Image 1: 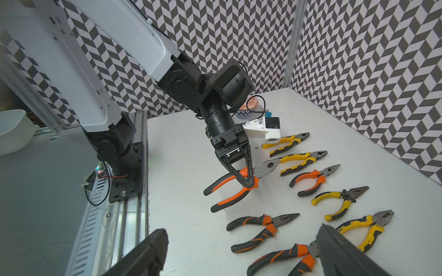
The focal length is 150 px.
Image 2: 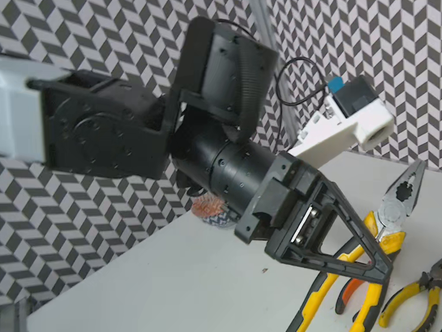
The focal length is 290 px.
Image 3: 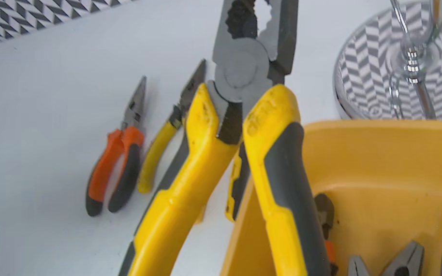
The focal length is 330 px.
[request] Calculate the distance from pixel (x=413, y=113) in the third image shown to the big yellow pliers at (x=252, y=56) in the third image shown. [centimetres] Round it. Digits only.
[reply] 17
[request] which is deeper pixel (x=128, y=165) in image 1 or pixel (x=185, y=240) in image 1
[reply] pixel (x=128, y=165) in image 1
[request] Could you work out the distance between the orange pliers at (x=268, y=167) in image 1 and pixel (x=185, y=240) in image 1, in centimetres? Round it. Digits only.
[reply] 22
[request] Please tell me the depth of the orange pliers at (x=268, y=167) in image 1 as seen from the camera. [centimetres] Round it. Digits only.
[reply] 33
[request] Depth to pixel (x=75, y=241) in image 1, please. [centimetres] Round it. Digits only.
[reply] 31
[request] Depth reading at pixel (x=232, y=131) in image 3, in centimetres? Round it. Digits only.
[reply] 11
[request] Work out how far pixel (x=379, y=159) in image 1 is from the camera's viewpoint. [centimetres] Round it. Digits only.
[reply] 48
